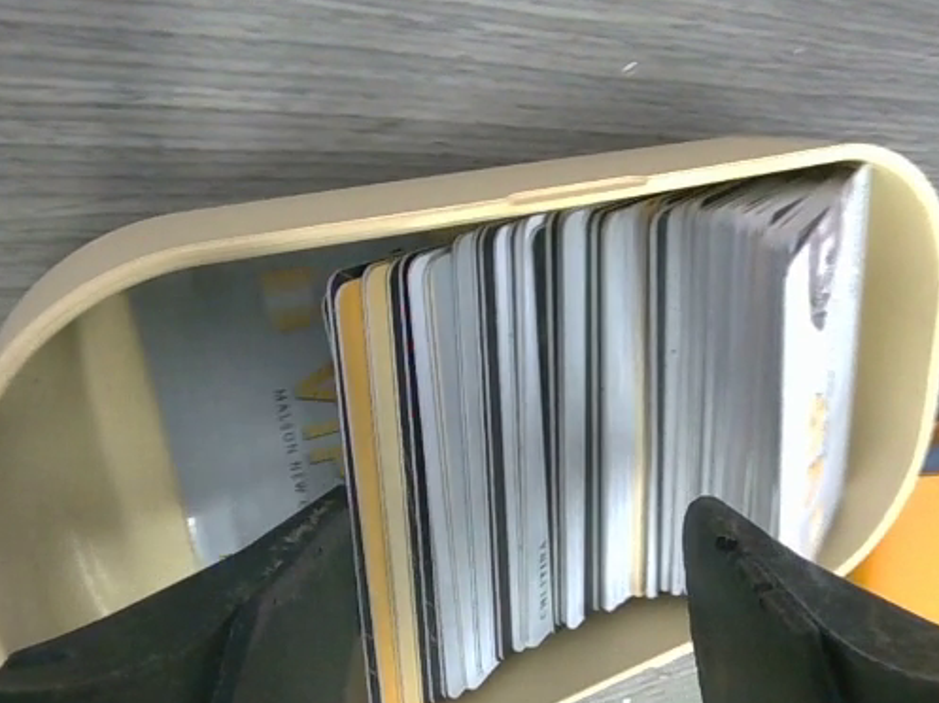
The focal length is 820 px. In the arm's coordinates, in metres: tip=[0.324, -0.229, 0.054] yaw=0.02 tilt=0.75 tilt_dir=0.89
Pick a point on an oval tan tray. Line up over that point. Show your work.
Oval tan tray: pixel (67, 539)
Spot straight below the gripper: (517, 501)
Offset right in the image ≈ -0.072 m
Offset up in the image ≈ 0.002 m
Image right, in the arm's axes = (cos(yaw), sin(yaw)) = (cos(0.02), sin(0.02)) = (1.000, 0.020)
Image up, in the arm's axes = (-sin(yaw), cos(yaw)) = (-0.020, 1.000)
Move = offset right × image right + offset up × image up = -0.072 × (1.000, 0.020) + 0.002 × (-0.020, 1.000) = (-0.072, 0.001) m
New position = tip + move = (0.324, -0.229) + (-0.072, 0.001) = (0.252, -0.228) m
Distance to move = √((-0.072)² + 0.001²) = 0.072 m
Lined up to begin with (within 0.02 m)? 0.072 ≥ 0.02, so no
